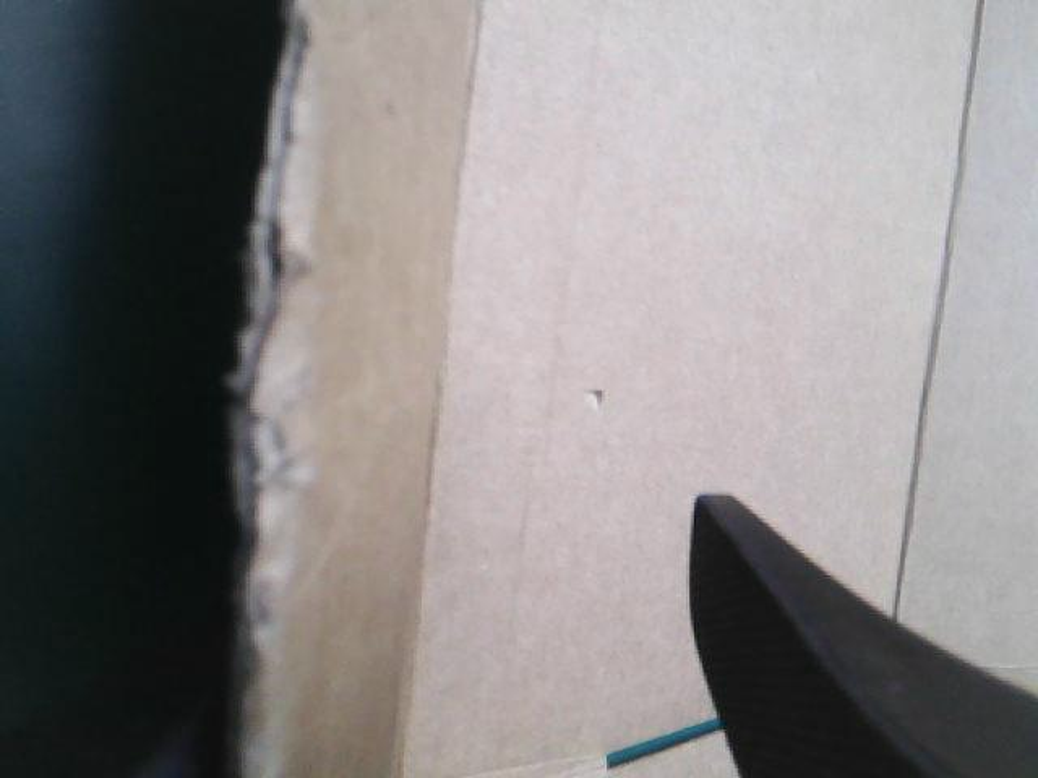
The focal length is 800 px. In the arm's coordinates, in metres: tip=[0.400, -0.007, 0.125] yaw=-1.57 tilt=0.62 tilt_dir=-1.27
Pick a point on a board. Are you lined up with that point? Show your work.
Board: pixel (680, 242)
Going straight down, the gripper lands at: (370, 465)
Gap right in the image ≈ 0.090 m
Gap up in the image ≈ 0.040 m
Image right, in the arm's axes = (cos(yaw), sin(yaw)) = (cos(-1.57), sin(-1.57)) = (0.001, -1.000)
Image up, in the arm's axes = (-sin(yaw), cos(yaw)) = (1.000, 0.001)
Move = gap right × image right + gap up × image up = 0.090 × (0.001, -1.000) + 0.040 × (1.000, 0.001) = (0.040, -0.090) m
Target = tip + move = (0.400, -0.007) + (0.040, -0.090) = (0.440, -0.097) m
Length of the move = √(0.040² + (-0.090)²) = 0.098 m
Lined up (within 0.02 m)? 0.098 ≥ 0.02, so no
